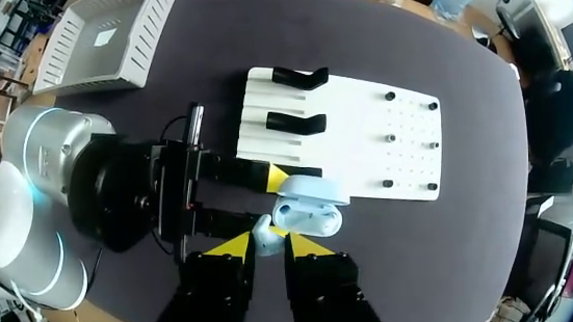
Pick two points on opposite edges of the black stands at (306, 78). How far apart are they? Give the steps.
Real size ~ 6.8 cm
Edge pixels: (271, 78), (328, 79)
Apparent size = sqrt((328 - 271)**2 + (79 - 78)**2) = 57 px
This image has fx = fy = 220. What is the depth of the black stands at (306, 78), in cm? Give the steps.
Depth = focal length * real size / apparent size = 220 * 6.8 / 57 = 26.2 cm
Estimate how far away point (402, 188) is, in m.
0.263
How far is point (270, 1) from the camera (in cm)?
30.5
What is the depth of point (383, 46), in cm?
28.9
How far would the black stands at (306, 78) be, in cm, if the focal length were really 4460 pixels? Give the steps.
Depth = focal length * real size / apparent size = 4460 * 6.8 / 57 = 532.1 cm
